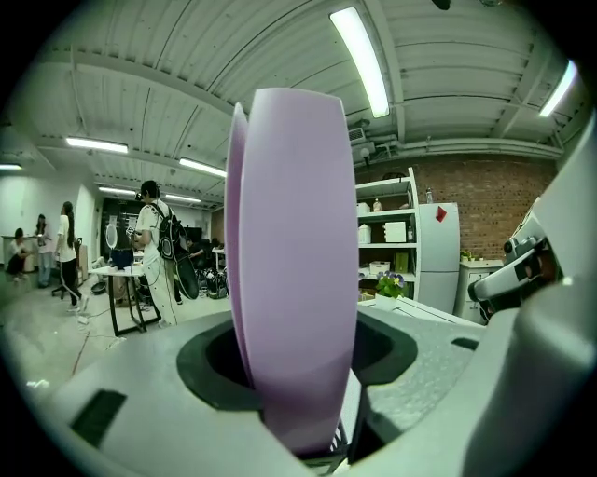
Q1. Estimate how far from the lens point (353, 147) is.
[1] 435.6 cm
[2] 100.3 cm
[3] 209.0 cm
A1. 3

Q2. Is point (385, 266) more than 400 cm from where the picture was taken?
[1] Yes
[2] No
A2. 2

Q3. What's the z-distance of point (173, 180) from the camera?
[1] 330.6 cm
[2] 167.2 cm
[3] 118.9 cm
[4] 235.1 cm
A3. 1

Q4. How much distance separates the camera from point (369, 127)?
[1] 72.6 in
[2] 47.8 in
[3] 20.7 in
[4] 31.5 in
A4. 1

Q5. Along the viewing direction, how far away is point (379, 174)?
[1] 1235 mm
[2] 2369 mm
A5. 2

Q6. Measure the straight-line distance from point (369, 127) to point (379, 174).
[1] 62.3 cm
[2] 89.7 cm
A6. 2

